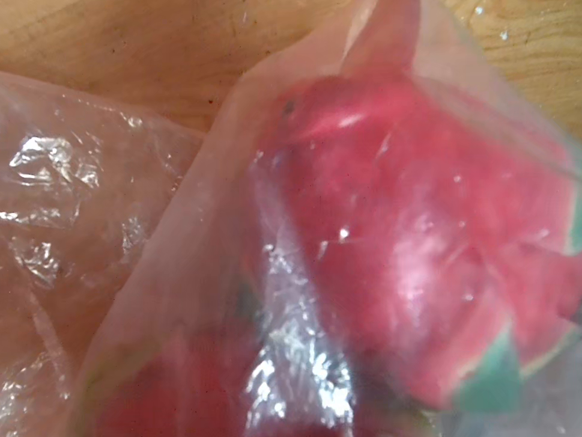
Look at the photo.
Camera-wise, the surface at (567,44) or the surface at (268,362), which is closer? the surface at (268,362)
